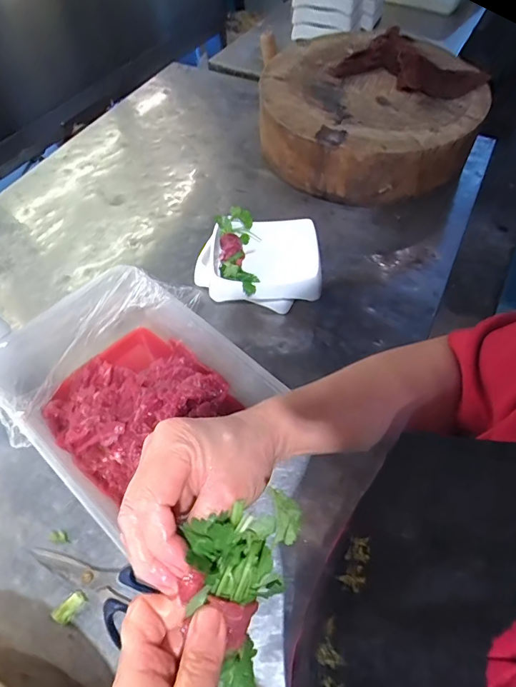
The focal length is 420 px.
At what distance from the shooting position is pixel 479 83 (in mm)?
697

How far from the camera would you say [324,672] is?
24.1 cm

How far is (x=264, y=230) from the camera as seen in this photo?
611mm

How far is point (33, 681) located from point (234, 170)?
737 millimetres

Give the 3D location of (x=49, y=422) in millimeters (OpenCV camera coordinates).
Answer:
(-246, 93, 498)

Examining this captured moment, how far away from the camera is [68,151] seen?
0.825 metres

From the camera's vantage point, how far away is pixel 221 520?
243 mm

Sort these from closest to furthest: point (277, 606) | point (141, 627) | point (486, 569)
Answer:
point (486, 569) < point (141, 627) < point (277, 606)

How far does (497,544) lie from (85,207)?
763 mm

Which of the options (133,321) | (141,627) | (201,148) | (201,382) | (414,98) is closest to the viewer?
(141,627)

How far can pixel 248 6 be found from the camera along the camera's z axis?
1.670 m

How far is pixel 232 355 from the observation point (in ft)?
1.528

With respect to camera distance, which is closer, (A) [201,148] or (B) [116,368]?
(B) [116,368]

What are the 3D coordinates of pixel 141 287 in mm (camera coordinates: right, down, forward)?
(-140, -68, 507)

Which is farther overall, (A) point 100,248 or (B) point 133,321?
(A) point 100,248

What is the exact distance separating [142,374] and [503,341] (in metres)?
0.418

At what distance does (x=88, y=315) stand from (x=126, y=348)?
3.77 inches

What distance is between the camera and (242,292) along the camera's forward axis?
0.564 metres

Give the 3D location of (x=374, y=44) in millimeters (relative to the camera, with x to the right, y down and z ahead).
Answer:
(201, -514, 723)

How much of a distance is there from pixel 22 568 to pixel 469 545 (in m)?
0.446

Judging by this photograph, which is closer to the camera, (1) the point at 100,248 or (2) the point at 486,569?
(2) the point at 486,569

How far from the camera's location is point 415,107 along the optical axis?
667mm

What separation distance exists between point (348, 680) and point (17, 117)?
4.817 feet
